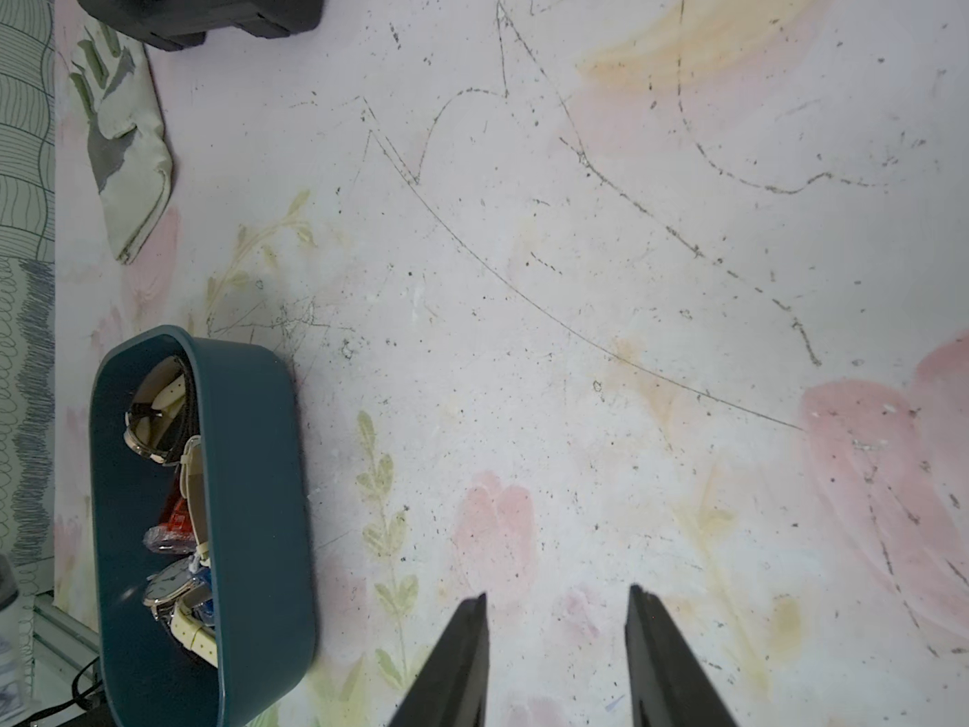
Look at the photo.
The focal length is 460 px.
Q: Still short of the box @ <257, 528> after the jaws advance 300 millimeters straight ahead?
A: no
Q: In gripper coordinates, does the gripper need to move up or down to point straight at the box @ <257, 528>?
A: down
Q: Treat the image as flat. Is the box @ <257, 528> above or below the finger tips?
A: above
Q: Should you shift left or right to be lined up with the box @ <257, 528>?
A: left
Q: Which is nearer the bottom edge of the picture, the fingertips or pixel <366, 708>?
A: pixel <366, 708>
